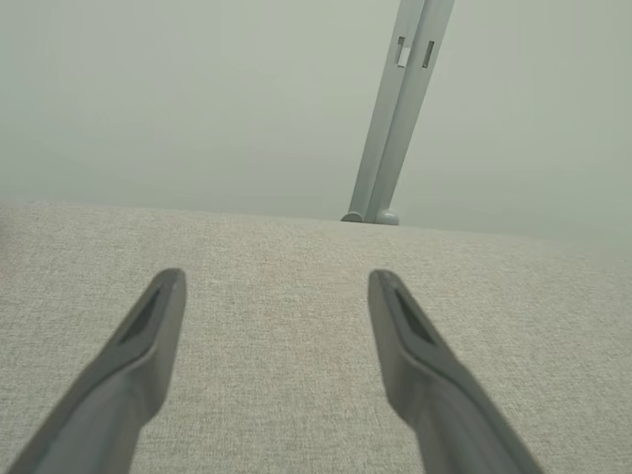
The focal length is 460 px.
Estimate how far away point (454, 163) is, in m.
0.670
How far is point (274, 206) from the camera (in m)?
0.670
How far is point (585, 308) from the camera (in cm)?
35.5
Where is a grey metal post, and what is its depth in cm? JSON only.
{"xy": [402, 78], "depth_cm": 59.8}
